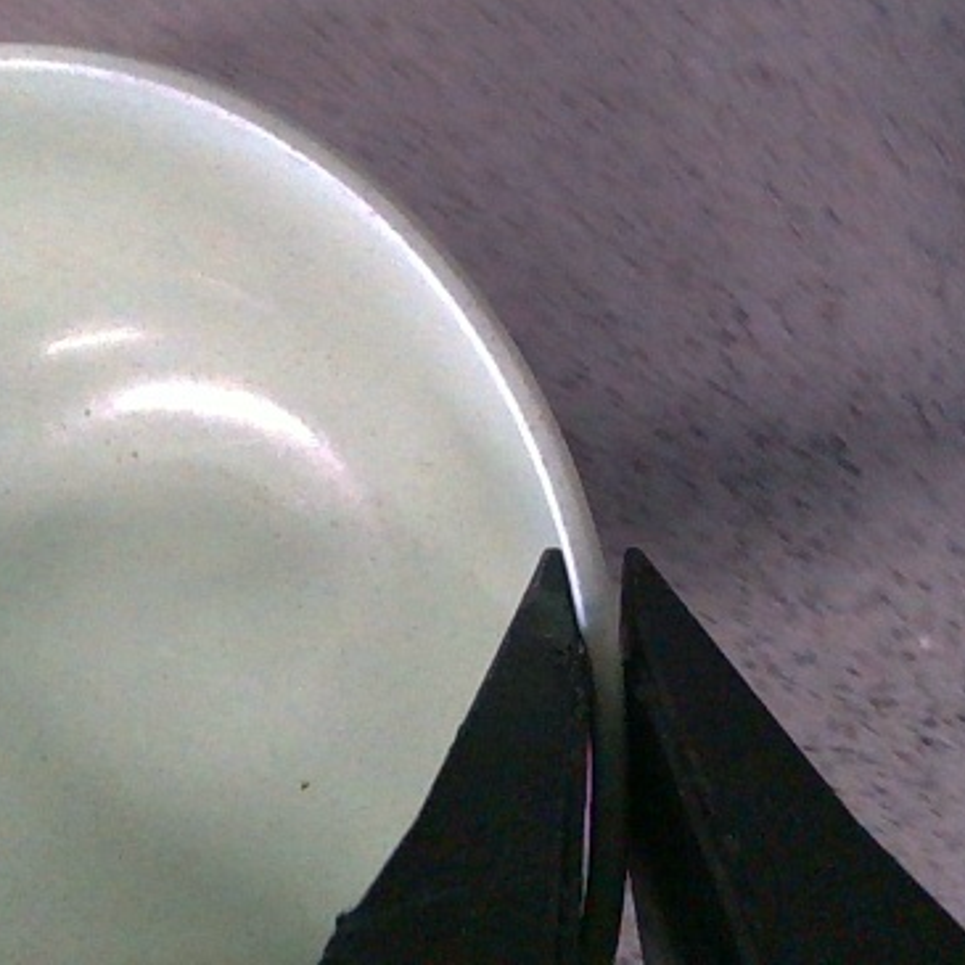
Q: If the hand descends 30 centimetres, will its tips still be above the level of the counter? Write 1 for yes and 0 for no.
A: 0.
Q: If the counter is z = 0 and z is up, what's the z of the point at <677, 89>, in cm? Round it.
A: 0 centimetres.
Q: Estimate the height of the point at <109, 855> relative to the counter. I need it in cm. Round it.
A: 9 centimetres.
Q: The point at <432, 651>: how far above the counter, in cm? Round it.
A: 9 centimetres.
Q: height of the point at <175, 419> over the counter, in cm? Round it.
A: 9 centimetres.
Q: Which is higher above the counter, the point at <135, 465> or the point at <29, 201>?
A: The point at <29, 201>.
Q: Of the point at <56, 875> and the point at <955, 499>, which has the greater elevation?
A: The point at <56, 875>.
